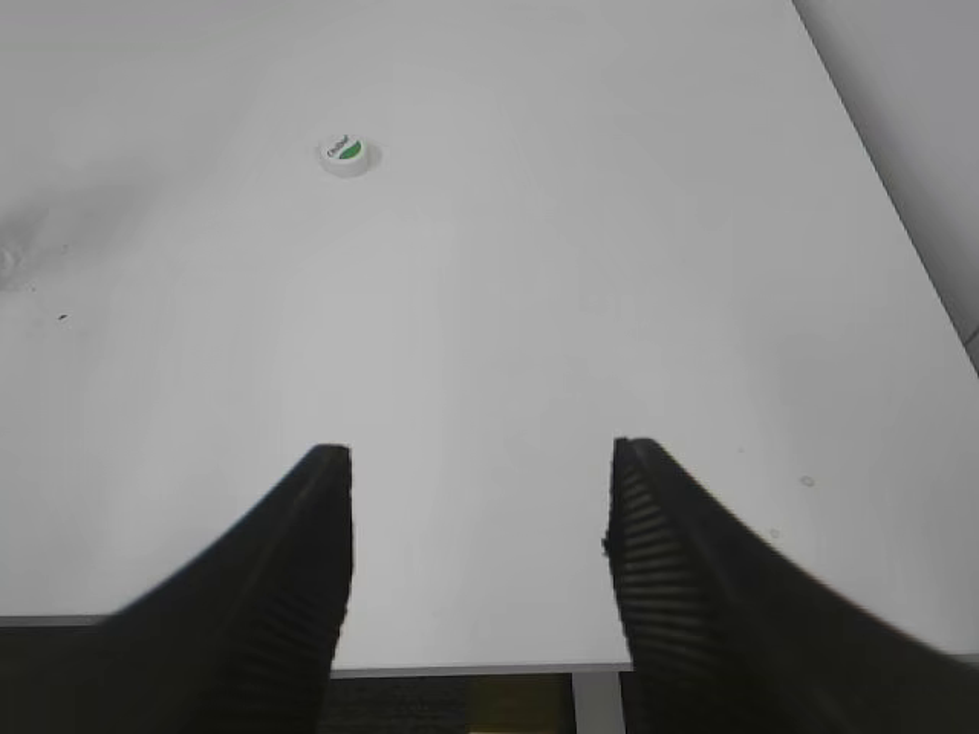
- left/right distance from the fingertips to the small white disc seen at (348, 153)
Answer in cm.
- For the small white disc seen at (348, 153): 8.4 cm left.
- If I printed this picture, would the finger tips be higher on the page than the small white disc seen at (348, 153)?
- No.
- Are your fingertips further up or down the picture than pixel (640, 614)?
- The fingertips are further up in the picture.
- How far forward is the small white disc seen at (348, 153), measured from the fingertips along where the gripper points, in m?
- 0.405 m ahead.
